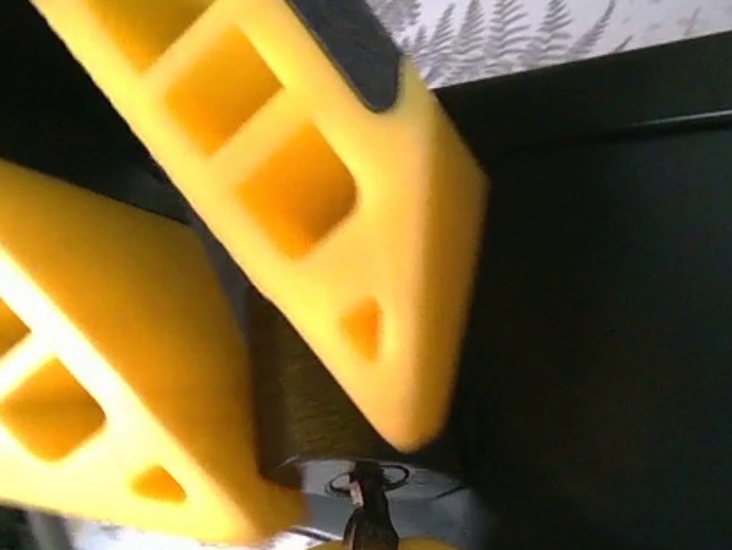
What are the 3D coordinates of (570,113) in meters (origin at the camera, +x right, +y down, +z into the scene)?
(0.032, -0.025, 0.108)

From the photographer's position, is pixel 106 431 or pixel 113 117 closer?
pixel 106 431

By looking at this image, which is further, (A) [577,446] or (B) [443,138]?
(A) [577,446]

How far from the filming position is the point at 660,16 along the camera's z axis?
1.076 feet

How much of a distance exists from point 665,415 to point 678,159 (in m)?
0.035

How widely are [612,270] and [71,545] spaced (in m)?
0.442

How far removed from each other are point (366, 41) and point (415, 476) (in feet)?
0.175

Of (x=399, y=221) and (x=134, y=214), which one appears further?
(x=134, y=214)

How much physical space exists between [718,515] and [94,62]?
8.2 cm

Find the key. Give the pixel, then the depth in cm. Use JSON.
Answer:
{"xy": [367, 535], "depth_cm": 8.4}

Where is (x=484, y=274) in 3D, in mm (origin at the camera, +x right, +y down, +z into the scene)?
(19, 0, 109)

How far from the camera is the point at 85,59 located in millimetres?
67

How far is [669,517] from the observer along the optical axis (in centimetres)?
7.9

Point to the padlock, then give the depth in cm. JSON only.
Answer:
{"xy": [302, 402], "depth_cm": 8.2}

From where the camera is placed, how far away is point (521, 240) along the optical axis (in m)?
0.107

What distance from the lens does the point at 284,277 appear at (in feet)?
0.225

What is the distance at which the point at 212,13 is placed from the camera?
66 millimetres

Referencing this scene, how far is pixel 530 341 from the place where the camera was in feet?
0.331

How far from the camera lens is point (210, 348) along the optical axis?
0.321ft
